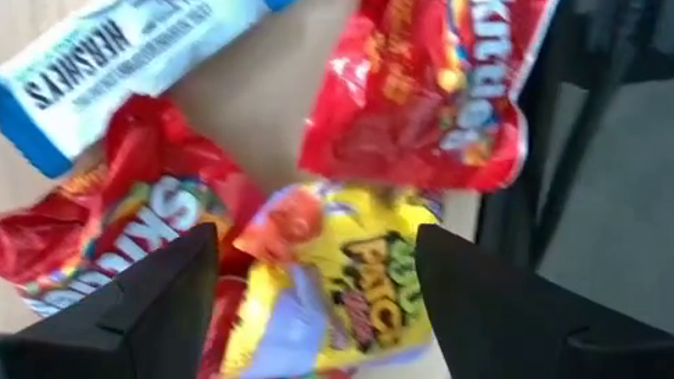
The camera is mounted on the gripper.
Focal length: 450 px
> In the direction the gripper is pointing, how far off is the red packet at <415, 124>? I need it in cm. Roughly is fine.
3
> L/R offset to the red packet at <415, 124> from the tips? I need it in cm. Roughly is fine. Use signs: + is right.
3
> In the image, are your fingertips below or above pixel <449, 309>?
above
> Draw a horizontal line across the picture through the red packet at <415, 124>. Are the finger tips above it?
no
